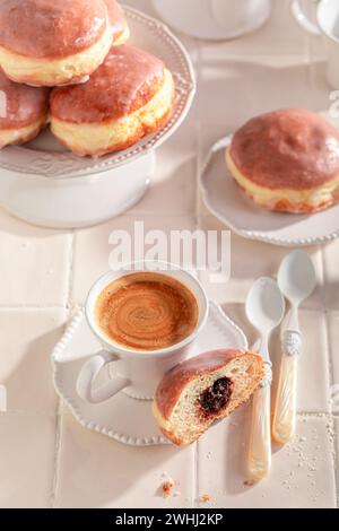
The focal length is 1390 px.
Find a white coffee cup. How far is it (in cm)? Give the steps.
Location: (130, 360)
Edge pixels: (98, 402), (182, 269)
Span in the image = sqrt((182 - 98)**2 + (402 - 269)**2) = 157 px
Real span ~ 9.2 cm
Depth = focal length * real span / span in the image = 1390 * 9.2 / 157 = 81.5 cm
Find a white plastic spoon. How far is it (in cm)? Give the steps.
Location: (264, 325)
Edge pixels: (258, 479), (267, 278)
Span in the image = sqrt((267 - 258)**2 + (479 - 278)**2) = 201 px
Real span ~ 12.8 cm
Depth = focal length * real span / span in the image = 1390 * 12.8 / 201 = 88.5 cm
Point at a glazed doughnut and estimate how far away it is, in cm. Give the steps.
Location: (113, 103)
Edge pixels: (57, 137), (168, 71)
Span in the image = sqrt((168 - 57)**2 + (137 - 71)**2) = 129 px
Real span ~ 8.4 cm
Depth = focal length * real span / span in the image = 1390 * 8.4 / 129 = 90.5 cm
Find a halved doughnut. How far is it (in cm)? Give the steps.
Location: (205, 392)
Edge pixels: (158, 424), (260, 356)
Span in the image = sqrt((260 - 158)**2 + (424 - 356)**2) = 123 px
Real span ~ 7.1 cm
Depth = focal length * real span / span in the image = 1390 * 7.1 / 123 = 80.2 cm
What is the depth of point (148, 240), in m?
0.957
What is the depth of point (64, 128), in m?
0.899
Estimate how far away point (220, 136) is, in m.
1.037
